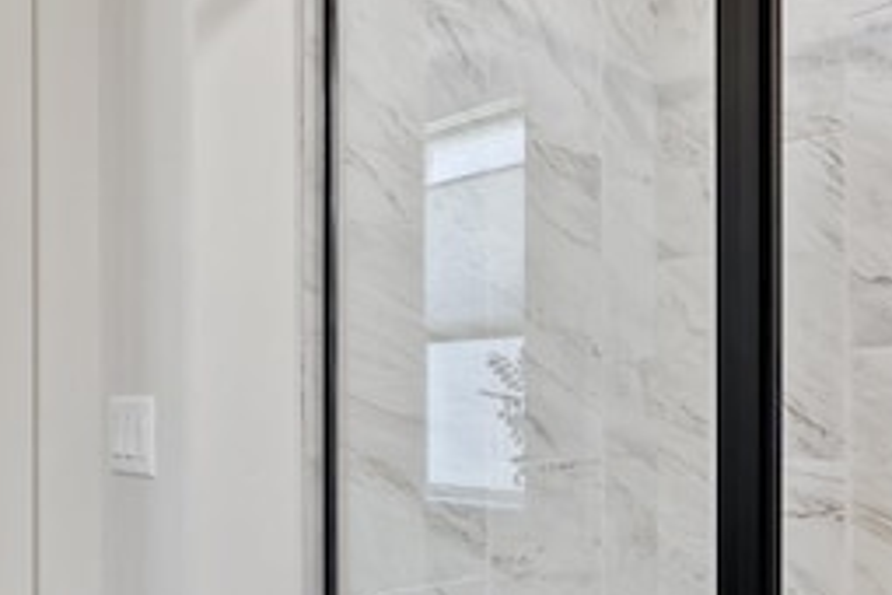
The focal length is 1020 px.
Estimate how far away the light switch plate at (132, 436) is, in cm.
147.3
